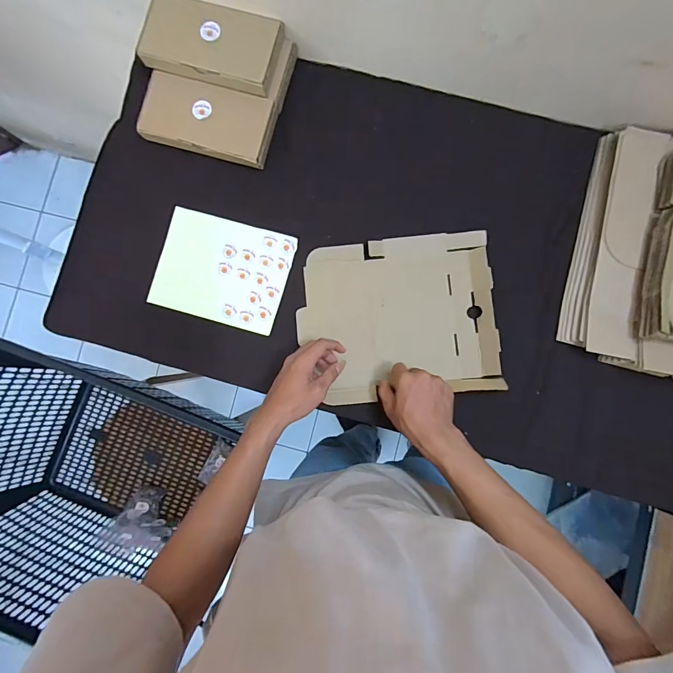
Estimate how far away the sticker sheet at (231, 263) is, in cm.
61.2
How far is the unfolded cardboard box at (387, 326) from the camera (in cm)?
58.6
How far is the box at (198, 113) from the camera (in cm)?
60.0
